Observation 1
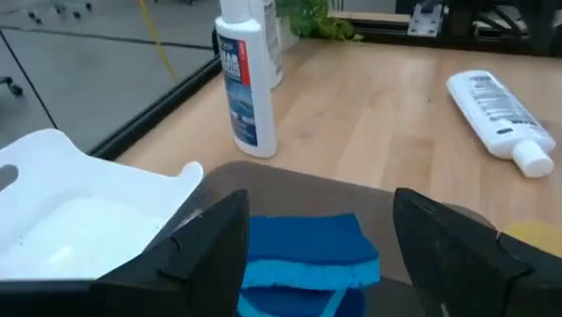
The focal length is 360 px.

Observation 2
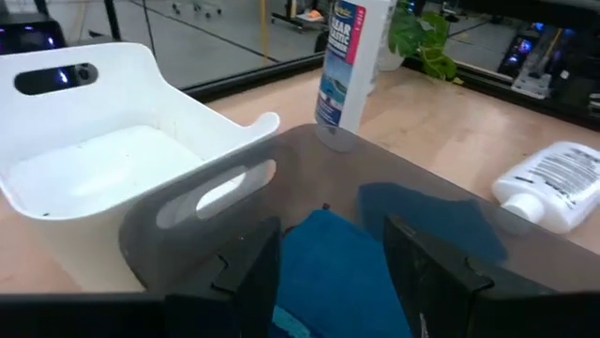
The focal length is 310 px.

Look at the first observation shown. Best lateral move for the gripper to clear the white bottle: left.
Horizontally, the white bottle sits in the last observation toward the right.
